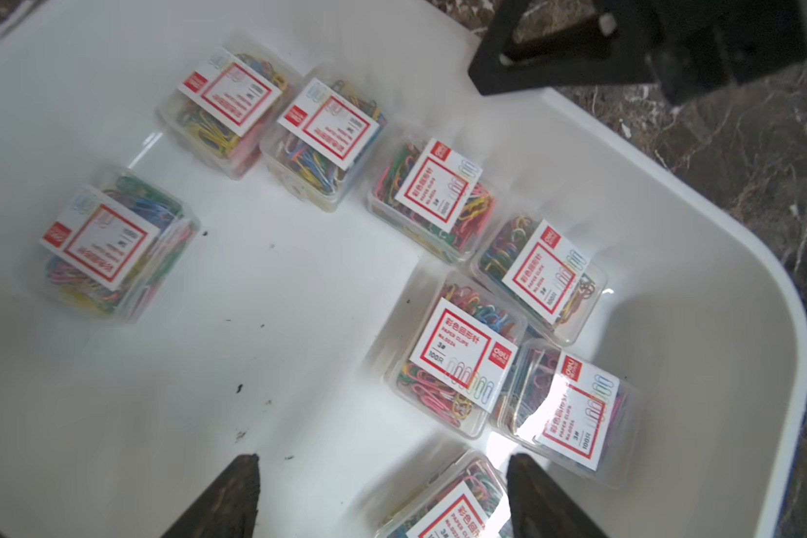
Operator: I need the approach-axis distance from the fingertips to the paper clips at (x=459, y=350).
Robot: 7 centimetres
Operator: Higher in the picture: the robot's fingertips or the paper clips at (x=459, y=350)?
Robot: the paper clips at (x=459, y=350)
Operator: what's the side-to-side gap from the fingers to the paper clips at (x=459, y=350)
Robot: 4 centimetres right
